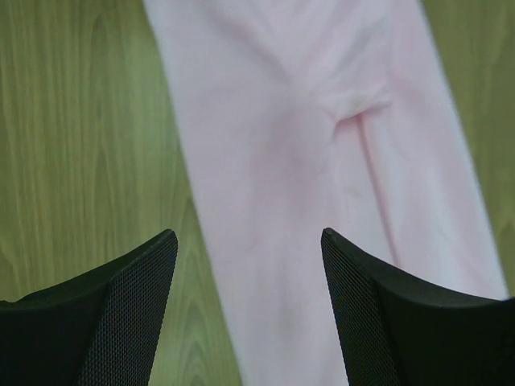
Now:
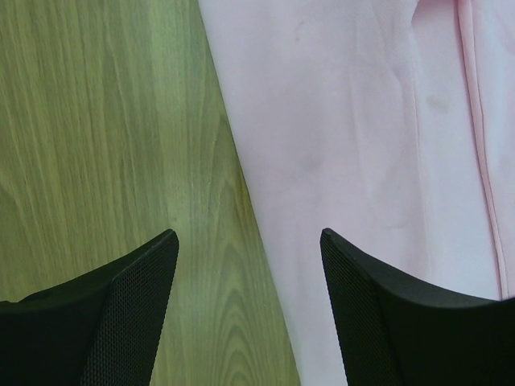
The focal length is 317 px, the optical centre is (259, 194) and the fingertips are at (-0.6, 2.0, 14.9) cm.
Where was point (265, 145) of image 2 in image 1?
[222, 222]
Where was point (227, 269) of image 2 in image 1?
[190, 324]
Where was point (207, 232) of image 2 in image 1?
[174, 292]
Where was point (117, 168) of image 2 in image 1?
[102, 238]
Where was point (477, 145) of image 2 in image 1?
[385, 220]
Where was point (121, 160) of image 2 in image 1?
[106, 232]
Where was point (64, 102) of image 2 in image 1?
[63, 186]
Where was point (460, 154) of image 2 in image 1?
[373, 227]
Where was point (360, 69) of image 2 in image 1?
[297, 167]
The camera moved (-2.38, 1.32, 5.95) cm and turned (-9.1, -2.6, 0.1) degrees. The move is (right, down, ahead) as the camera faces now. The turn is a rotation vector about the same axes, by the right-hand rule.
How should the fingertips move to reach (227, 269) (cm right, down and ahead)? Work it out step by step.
Same point in image 1: (190, 324)
Lens distortion: small
Without the rotation = (190, 324) rotated by (9.1, 2.6, -0.1) degrees = (208, 268)
Parallax in x = 208 − 227 = -19 px
Pixels from centre = 208 − 259 = -51 px
Depth = (focal length × move right − pixels from centre × move ahead) / parallax = (317 × (-2.38) − (-51) × 5.95) / (-19) = (-754.46 − (-303.45)) / (-19) = -451.01 / (-19) = 23.7 cm
Right of the camera = (x − centre x) × depth / focal length = (227 − 259) × 23.7 / 317 = -2.4 cm
Down from the camera = (y − centre y) × depth / focal length = (269 − 194) × 23.7 / 317 = 5.6 cm
From the fingertips = (right, down, depth) − fingertips = (-2.4, 5.6, 23.7) − (-0.6, 2.0, 14.9) = (-1.8, 3.6, 8.8) cm
Between the fingers? no
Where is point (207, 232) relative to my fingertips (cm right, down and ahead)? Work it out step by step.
Same point in image 1: (174, 292)
Lens distortion: small
Without the rotation = (174, 292) rotated by (9.1, 2.6, -0.1) degrees = (192, 238)
Parallax in x = 192 − 207 = -15 px
Pixels from centre = 192 − 259 = -67 px
Depth = (focal length × move right − pixels from centre × move ahead) / parallax = (317 × (-2.38) − (-67) × 5.95) / (-15) = (-754.46 − (-398.65)) / (-15) = -355.81 / (-15) = 23.7 cm
Right of the camera = (x − centre x) × depth / focal length = (207 − 259) × 23.7 / 317 = -3.9 cm
Down from the camera = (y − centre y) × depth / focal length = (232 − 194) × 23.7 / 317 = 2.8 cm
From the fingertips = (right, down, depth) − fingertips = (-3.9, 2.8, 23.7) − (-0.6, 2.0, 14.9) = (-3.3, 0.8, 8.8) cm
Between the fingers? no
